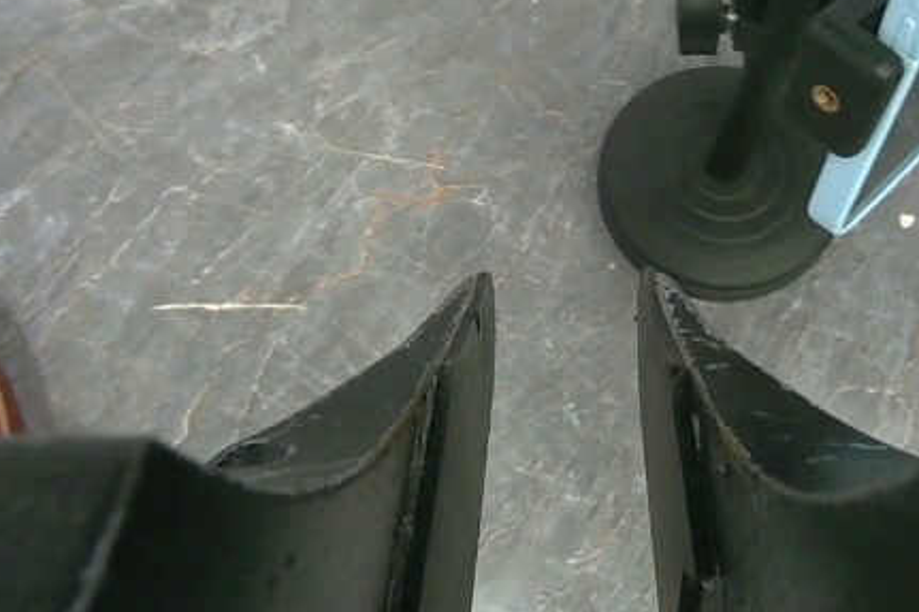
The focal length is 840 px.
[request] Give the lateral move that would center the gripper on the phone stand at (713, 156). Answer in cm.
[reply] Compared with the fingertips, the phone stand at (713, 156) sits off to the side by 6.2 cm to the right.
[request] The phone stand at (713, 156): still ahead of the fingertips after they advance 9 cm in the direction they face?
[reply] Yes.
